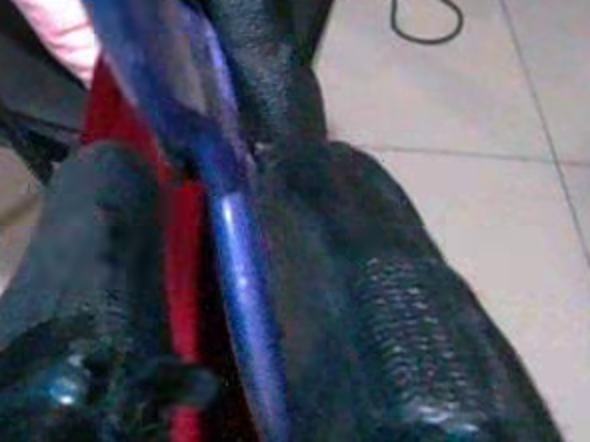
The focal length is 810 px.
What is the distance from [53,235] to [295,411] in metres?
0.03

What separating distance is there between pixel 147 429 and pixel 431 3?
1383 mm

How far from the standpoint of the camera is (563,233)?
113.7 cm

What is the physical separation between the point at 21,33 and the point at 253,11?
723 mm

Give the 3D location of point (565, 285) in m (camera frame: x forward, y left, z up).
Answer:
(1.094, -0.330, -0.075)

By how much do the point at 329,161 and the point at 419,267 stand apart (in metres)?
0.02

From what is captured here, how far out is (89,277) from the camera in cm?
7.0

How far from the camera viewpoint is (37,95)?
29.20 inches

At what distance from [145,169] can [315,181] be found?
0.02 metres

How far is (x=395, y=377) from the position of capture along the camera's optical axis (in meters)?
0.06

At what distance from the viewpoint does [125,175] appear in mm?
85

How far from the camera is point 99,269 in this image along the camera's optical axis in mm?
71

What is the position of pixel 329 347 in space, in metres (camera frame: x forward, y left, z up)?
(0.068, -0.002, -0.010)

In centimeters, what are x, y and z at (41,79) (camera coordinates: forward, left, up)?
(75.4, 24.7, 13.7)

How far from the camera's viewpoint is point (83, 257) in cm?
7.2

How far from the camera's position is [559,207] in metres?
1.16

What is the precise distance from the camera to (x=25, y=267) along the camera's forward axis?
7.5 centimetres

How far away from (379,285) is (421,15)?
1.35 m
